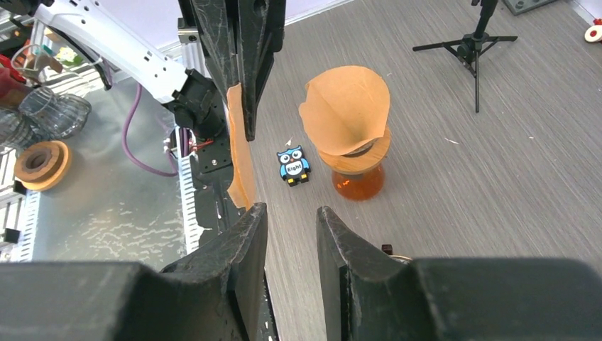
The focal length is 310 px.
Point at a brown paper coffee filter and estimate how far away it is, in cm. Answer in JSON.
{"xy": [343, 110], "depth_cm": 40.3}
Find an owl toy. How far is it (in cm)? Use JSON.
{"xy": [295, 168], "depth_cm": 55.7}
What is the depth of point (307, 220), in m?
0.532
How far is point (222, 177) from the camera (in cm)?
59.9
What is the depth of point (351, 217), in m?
0.518
